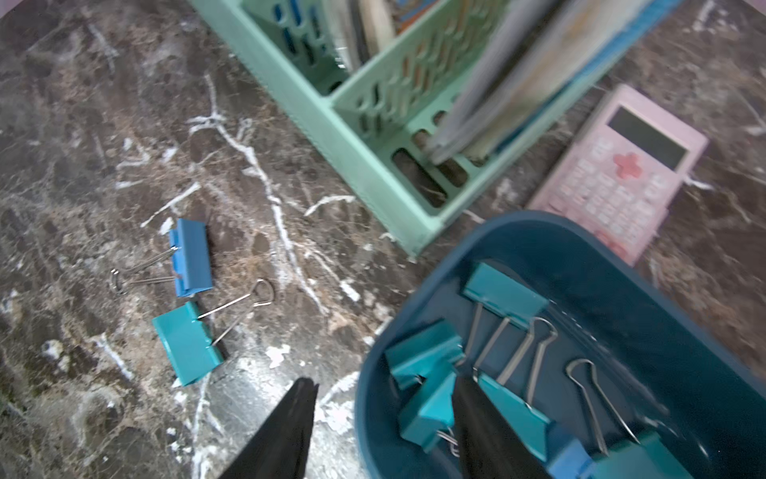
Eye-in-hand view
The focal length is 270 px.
Query: Is the list [the pink calculator, the blue clip at (413, 356)] already sorted by image x from smallest to largest, with x growing rightward?
Result: no
Query: With only rightward moves allowed in the camera's view, which of the blue clip at (413, 356) or the pink calculator should be moved to close the gap between them?
Result: the blue clip
Query: To get the teal binder clip at (195, 356) farther from the gripper, should someone slide it left or right in the camera image?
Result: left
Query: If the robot shifts sideways to the camera's right, does it go away from or toward the teal binder clip at (195, 356)?
Result: away from
Query: To group a napkin with the dark blue storage box at (676, 384), which side of the photo, left or right, should it be placed on?
Result: right
